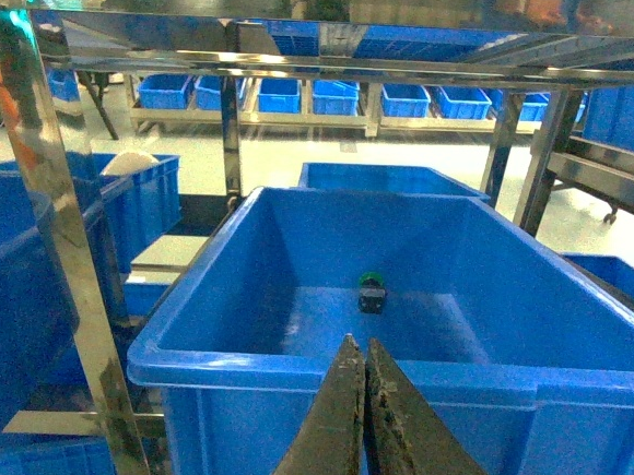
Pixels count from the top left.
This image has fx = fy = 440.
Estimate how far from the lens pixel [490, 179] is. Use a full sentence. Relative to the camera, pixel [490, 179] sits at a depth of 43.3 in.
Next: pixel [245, 463] or the green button seen at [372, 293], which is closer to the camera? Use a full sentence. Between pixel [245, 463] and the green button seen at [372, 293], the one closer to the camera is pixel [245, 463].
What's the camera depth reading for pixel [516, 107]? Tell me briefly. Along the camera's viewing axis, pixel [516, 107] is 39.9 in out.
ok so pixel [620, 118] and pixel [104, 327], which one is further away from the camera in this shot
Tell me briefly. For pixel [620, 118] versus pixel [104, 327], the deeper object is pixel [620, 118].
Camera distance of pixel [613, 277]? Tell me briefly. The photo places pixel [613, 277] at a depth of 53.4 in.
How far is the green button seen at [372, 293] located from pixel [245, 463]? Use a full sentence. The Euclidean distance from the green button seen at [372, 293] to pixel [245, 463] measures 16.4 in.
